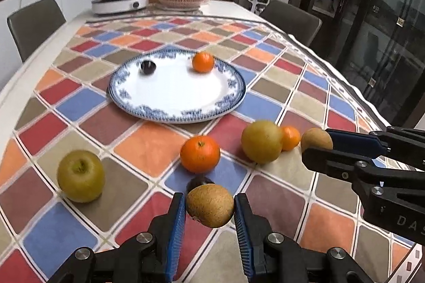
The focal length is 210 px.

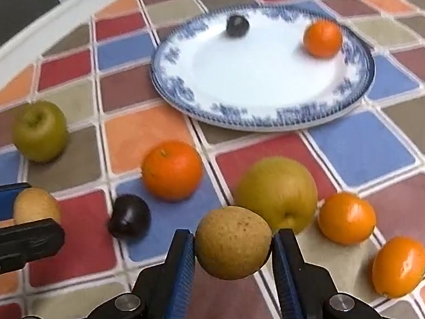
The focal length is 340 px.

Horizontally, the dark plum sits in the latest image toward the left.
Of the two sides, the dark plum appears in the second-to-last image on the left.
